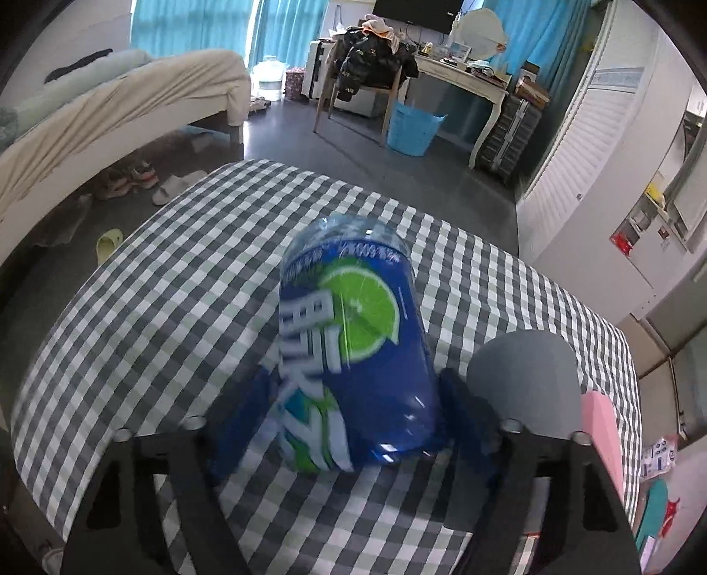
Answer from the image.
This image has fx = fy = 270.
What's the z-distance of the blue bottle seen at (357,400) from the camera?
0.084 meters
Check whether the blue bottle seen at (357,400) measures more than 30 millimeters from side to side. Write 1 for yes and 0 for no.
1
